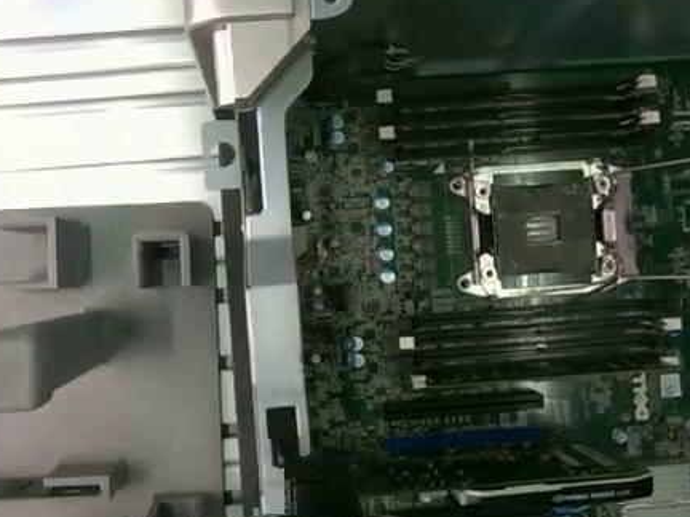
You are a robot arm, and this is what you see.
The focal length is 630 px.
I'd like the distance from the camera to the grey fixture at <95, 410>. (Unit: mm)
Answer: 352 millimeters
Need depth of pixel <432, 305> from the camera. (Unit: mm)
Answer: 366 millimeters
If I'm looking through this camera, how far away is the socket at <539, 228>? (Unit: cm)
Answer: 37.0 centimeters
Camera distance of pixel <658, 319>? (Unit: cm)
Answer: 36.9 centimeters
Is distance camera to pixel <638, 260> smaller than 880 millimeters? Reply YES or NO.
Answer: YES
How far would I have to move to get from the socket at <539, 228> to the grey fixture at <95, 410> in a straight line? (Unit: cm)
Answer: 27.4 centimeters
